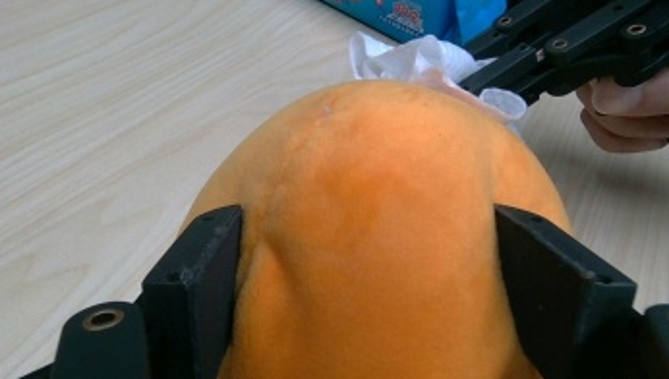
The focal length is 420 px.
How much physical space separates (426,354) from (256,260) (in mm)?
36

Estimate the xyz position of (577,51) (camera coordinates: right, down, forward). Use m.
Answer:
(0.084, -0.048, 0.147)

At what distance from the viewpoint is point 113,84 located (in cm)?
25.1

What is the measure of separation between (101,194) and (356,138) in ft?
0.533

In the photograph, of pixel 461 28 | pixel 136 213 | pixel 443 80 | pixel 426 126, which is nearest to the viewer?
pixel 426 126

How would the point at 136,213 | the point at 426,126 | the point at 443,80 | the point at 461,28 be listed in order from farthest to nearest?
the point at 461,28, the point at 136,213, the point at 443,80, the point at 426,126

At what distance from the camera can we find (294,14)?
1.101 feet

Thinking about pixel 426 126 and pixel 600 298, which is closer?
pixel 600 298

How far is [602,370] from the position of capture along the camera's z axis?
6.3 cm

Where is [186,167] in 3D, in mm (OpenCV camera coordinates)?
(-77, -11, 216)

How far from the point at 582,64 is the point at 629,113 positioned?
39mm

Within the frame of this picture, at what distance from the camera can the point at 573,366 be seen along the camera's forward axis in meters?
0.064

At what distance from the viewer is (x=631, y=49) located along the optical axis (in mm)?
145

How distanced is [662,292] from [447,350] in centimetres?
19.5

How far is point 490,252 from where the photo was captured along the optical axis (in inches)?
3.22

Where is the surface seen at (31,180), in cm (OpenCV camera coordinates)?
(-14.5, -0.4, 19.7)

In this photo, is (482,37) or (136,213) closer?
(482,37)

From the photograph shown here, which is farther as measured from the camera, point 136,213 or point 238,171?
point 136,213

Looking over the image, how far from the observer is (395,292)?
0.241 feet

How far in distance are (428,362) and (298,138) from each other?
0.050m

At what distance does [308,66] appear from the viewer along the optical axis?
29.0cm

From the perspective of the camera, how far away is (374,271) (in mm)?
74
